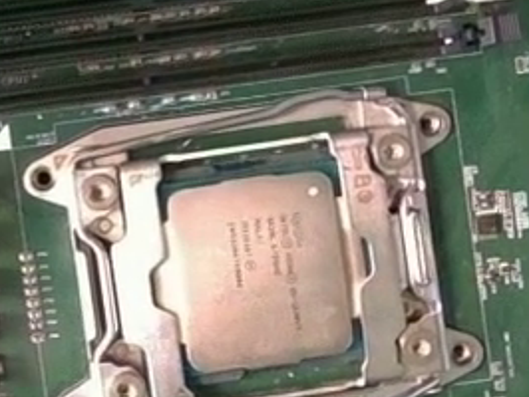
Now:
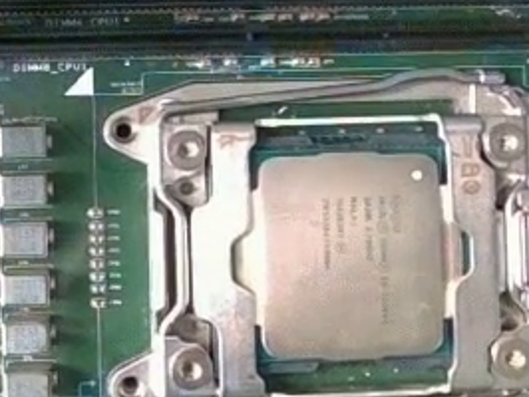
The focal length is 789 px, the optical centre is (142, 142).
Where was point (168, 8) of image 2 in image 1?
[71, 62]
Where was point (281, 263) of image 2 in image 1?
[197, 285]
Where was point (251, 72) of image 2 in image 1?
[154, 111]
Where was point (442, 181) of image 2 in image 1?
[337, 194]
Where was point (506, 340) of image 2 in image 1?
[411, 331]
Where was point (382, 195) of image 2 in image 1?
[283, 213]
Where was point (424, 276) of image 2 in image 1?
[330, 283]
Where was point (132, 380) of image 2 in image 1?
out of view
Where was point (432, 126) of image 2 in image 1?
[324, 143]
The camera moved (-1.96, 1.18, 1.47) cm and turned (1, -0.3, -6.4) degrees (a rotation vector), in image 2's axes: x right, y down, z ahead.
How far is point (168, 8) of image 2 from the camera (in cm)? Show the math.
In image 1: (71, 62)
Lens distortion: small
Corrected for the turn = (71, 62) rotated by (-1, 0.3, 6.4) degrees = (84, 69)
Shift in x = 84 - 168 = -84 px
Pixels from centre = 84 - 142 = -58 px
Depth = (focal length × move right - pixels from centre × move ahead) / shift = (789 × (-1.96) - (-58) × 1.47) / (-84) = (-1546.44 - (-85.26)) / (-84) = -1461.18 / (-84) = 17.4 cm
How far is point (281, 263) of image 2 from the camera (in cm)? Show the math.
In image 1: (197, 285)
Lens distortion: small
Corrected for the turn = (197, 285) rotated by (-1, 0.3, 6.4) degrees = (184, 305)
Shift in x = 184 - 281 = -97 px
Pixels from centre = 184 - 142 = 42 px
Depth = (focal length × move right - pixels from centre × move ahead) / shift = (789 × (-1.96) - 42 × 1.47) / (-97) = (-1546.44 - 61.74) / (-97) = -1608.18 / (-97) = 16.6 cm
